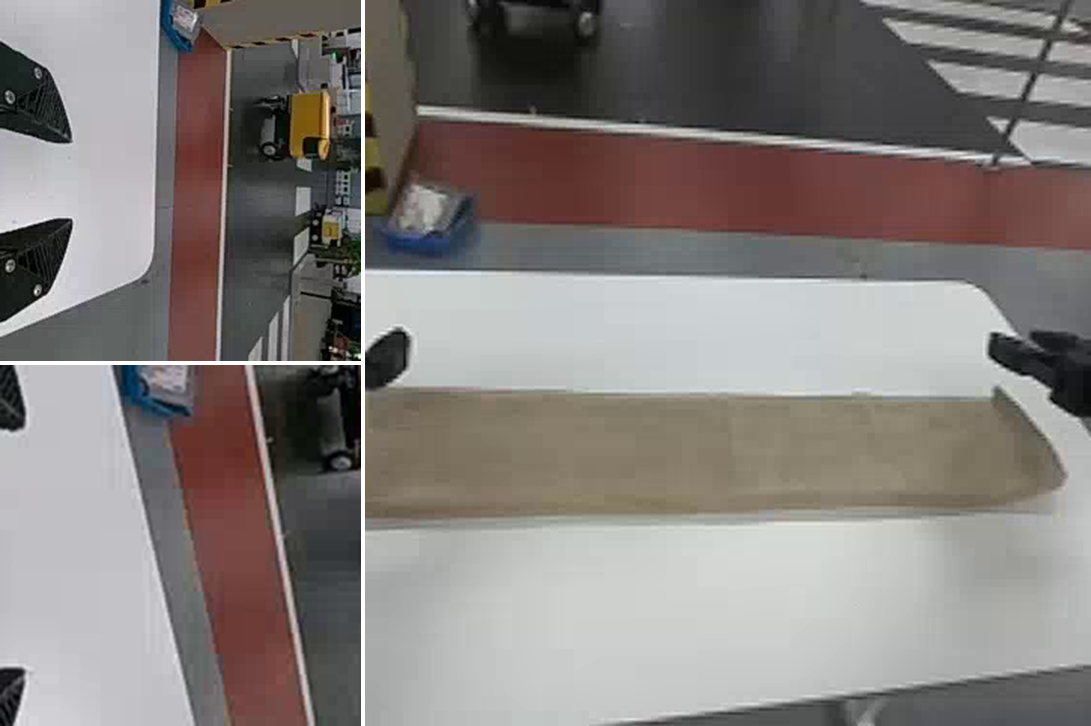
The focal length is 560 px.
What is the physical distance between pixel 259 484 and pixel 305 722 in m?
1.360

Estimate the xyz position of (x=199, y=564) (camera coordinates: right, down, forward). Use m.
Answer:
(0.081, 0.076, 2.205)

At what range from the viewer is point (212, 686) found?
2.189m

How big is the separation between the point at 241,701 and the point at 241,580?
533mm

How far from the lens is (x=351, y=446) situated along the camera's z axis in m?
3.767

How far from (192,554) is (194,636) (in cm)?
31.3

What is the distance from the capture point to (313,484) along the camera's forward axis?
3.599m

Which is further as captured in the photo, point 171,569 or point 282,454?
point 282,454

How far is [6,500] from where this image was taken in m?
0.349

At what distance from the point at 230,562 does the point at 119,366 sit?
978 mm

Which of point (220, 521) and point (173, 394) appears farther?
point (220, 521)

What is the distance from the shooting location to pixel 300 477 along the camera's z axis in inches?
133.82

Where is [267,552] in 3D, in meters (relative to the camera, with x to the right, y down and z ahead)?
(0.443, 0.033, 2.819)

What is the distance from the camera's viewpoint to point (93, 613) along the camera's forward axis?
404 mm

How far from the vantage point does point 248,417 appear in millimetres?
2767

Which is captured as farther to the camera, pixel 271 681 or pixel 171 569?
pixel 271 681

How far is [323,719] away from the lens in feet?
11.096

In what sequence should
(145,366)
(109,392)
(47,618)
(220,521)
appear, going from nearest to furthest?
(47,618)
(109,392)
(145,366)
(220,521)

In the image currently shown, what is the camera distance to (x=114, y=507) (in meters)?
0.431

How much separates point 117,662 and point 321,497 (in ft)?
11.422

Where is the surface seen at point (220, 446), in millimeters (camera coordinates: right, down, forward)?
(179, -435, 2447)

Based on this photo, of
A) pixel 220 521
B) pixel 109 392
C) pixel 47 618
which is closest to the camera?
pixel 47 618

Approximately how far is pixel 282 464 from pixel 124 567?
2812 millimetres
